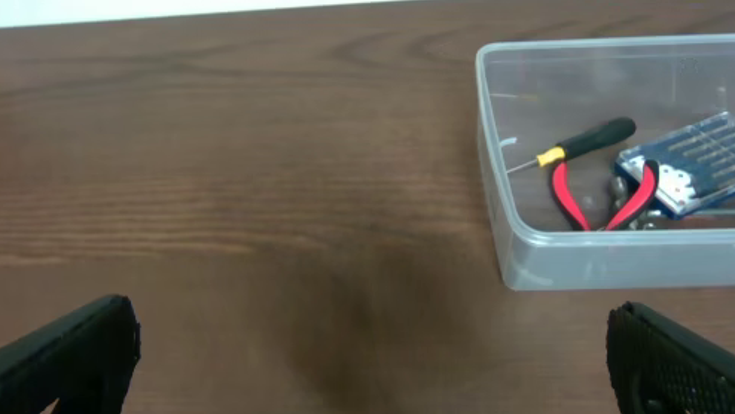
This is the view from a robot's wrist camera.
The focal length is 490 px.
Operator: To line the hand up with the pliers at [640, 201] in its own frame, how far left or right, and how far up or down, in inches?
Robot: The in-plane displacement from the gripper axis to the pliers at [640, 201] amounts to 8.1 in right and 4.8 in down.
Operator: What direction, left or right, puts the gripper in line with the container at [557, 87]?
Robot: To bring the tool in line with the container at [557, 87], nudge it right.
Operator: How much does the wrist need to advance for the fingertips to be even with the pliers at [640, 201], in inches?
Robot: The approach depth from the fingertips to the pliers at [640, 201] is about 9.7 in.
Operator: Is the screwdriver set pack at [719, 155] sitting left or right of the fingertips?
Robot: Compared with the jaws, the screwdriver set pack at [719, 155] is off to the right.
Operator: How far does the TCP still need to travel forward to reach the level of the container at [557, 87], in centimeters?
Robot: The approach-axis offset between the TCP and the container at [557, 87] is 33.5 cm.
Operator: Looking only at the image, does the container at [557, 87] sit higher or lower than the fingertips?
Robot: In the image, the container at [557, 87] appears higher than the fingertips.
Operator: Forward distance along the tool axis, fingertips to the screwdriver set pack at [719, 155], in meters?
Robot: The approach depth from the fingertips to the screwdriver set pack at [719, 155] is about 0.308 m.
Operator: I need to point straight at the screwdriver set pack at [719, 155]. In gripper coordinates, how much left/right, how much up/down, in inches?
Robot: To line the gripper up with the screwdriver set pack at [719, 155] in its own frame, it should move 12.0 in right and 4.4 in down.
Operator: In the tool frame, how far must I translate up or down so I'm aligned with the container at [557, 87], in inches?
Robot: For the arm to point straight at the container at [557, 87], its up/down shift in the end effector's frame is 2.3 in down.
